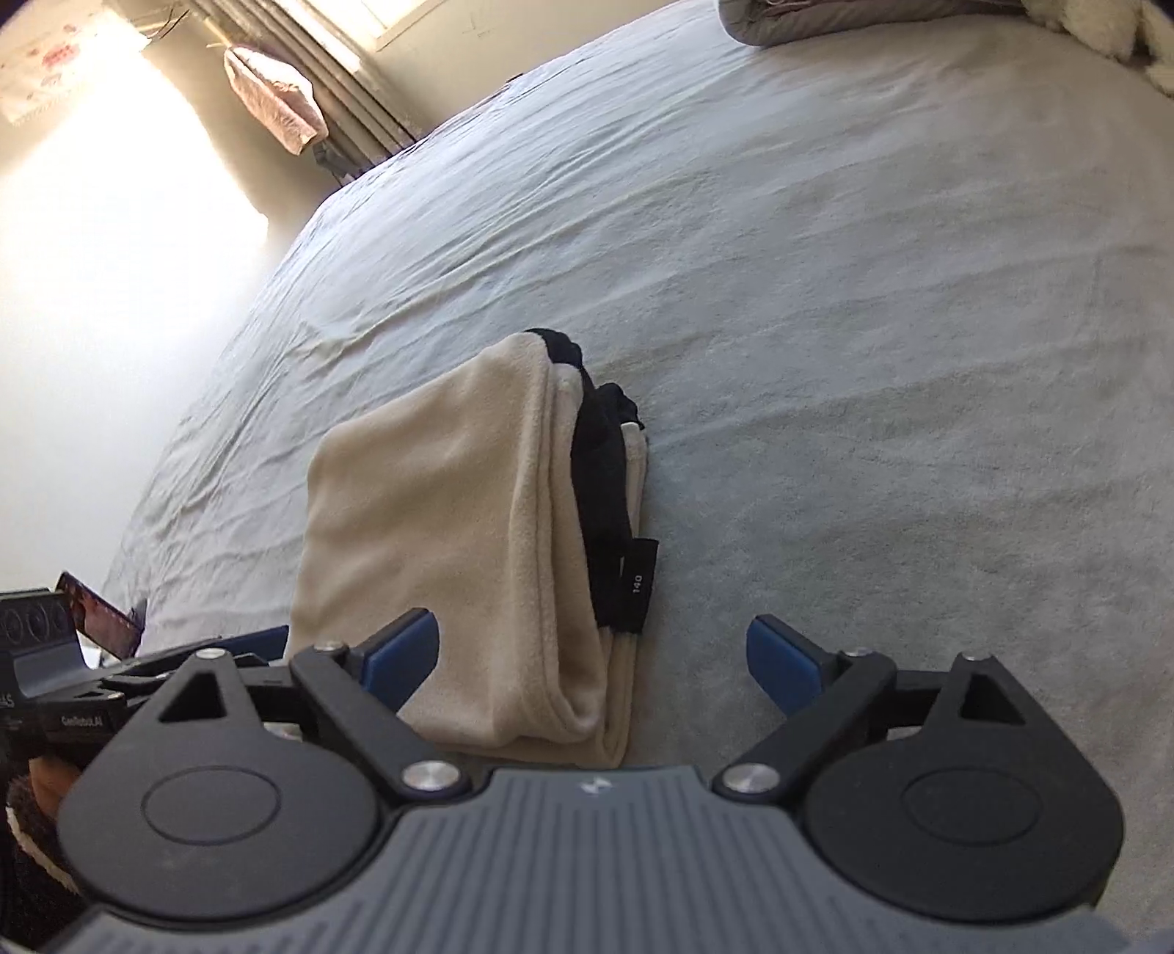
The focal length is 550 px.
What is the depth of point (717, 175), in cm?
33.3
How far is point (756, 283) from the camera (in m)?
0.26
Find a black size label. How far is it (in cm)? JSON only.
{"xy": [637, 574], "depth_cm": 18.6}
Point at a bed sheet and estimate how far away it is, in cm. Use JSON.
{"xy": [870, 273], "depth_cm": 22.0}
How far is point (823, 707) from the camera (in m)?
0.07
